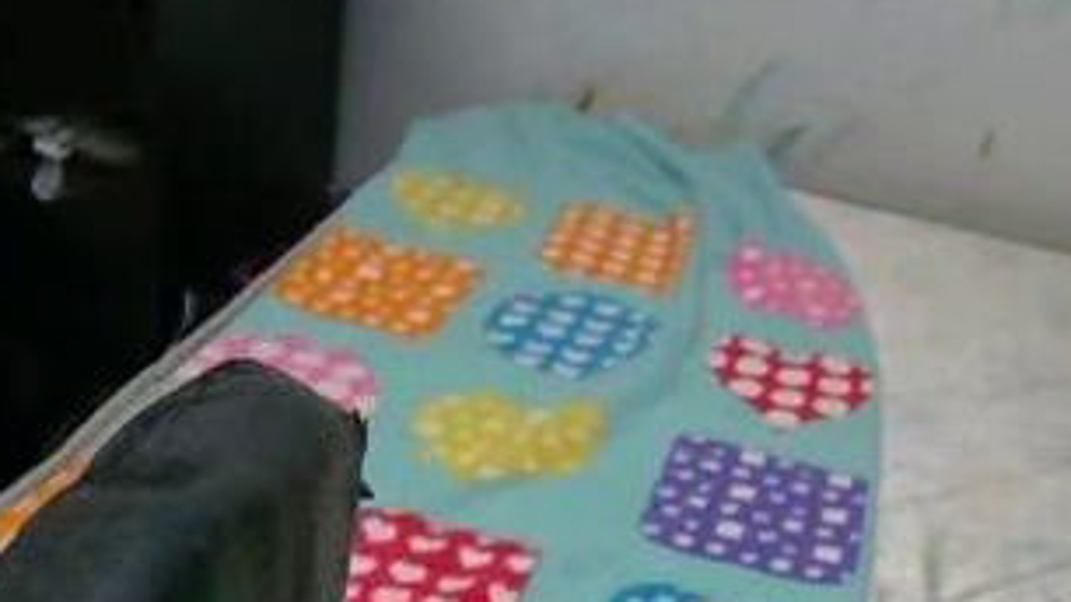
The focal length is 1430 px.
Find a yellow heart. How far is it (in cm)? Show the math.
Position in the image: (488, 439)
Opposite edges: (421, 437), (603, 437)
Size in pixels = 603 - 421 = 182 px
True size ≈ 11.3 cm
Depth = focal length · true size / size in pixels = 1430 · 11.3 / 182 = 88.8 cm
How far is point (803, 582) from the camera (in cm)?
80.9
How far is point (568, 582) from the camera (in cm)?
76.8
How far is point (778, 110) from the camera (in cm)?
138.7
